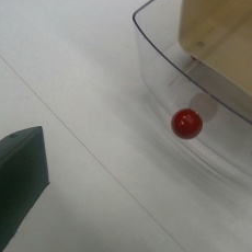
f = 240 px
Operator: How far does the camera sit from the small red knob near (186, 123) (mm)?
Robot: Its depth is about 131 mm.
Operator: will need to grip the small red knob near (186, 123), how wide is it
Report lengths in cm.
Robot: Close to 1.8 cm.
